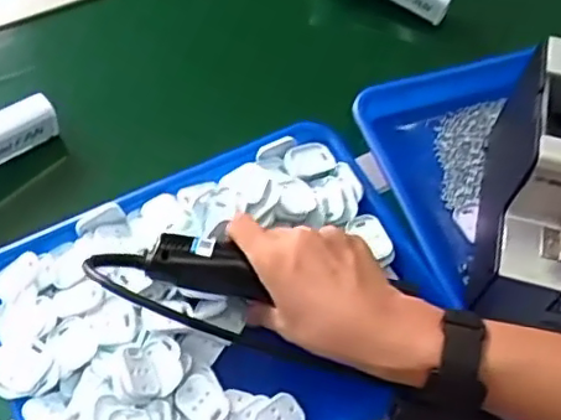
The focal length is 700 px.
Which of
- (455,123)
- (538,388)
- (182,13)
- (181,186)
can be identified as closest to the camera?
(538,388)

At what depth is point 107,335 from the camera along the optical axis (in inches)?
20.68

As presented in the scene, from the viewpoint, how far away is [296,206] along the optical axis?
23.05 inches

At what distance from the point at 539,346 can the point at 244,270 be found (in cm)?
20.3

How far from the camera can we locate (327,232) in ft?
1.62

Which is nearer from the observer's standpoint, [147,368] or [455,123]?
[147,368]

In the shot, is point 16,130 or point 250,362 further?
point 16,130

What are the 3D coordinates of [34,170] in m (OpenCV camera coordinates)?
(-0.237, -0.038, 0.665)

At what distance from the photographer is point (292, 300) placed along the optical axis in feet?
1.57

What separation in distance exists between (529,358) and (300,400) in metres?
0.17

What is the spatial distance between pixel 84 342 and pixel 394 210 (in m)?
0.28

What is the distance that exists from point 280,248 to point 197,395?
5.05 inches

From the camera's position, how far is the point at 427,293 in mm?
565

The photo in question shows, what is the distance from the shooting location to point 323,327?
18.45 inches

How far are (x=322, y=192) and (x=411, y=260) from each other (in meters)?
0.09

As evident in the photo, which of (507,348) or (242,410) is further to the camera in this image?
(242,410)

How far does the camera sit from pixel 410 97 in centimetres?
68.3

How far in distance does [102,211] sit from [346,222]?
0.21 metres

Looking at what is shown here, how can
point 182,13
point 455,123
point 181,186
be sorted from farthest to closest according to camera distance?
point 182,13 → point 455,123 → point 181,186

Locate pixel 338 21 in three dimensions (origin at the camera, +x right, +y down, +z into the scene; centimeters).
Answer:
(6.7, -21.5, 80.3)

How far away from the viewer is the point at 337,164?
0.62 m

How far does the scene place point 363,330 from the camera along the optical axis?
18.14 inches

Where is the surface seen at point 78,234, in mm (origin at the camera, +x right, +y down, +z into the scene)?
(-165, 20, 570)
